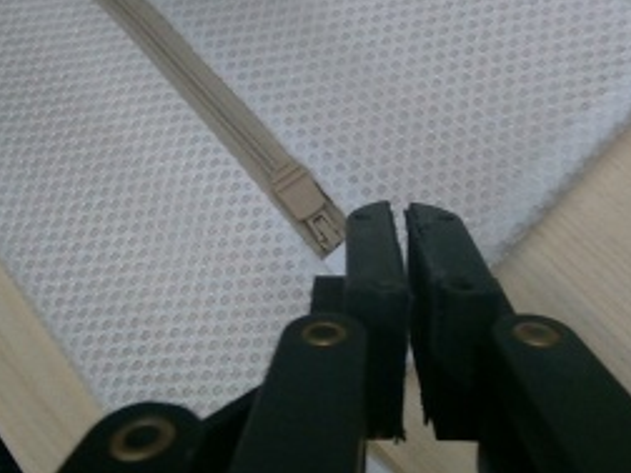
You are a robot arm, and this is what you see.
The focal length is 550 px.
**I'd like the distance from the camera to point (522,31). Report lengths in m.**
Maybe 0.152m.

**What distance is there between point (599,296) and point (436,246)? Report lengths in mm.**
Just about 85mm.

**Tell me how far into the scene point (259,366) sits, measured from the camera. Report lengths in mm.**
Depth: 149mm.

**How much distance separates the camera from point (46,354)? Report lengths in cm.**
It's 16.1cm away.

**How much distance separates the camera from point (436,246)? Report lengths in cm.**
I'd say 7.6cm.

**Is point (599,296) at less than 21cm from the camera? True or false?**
True

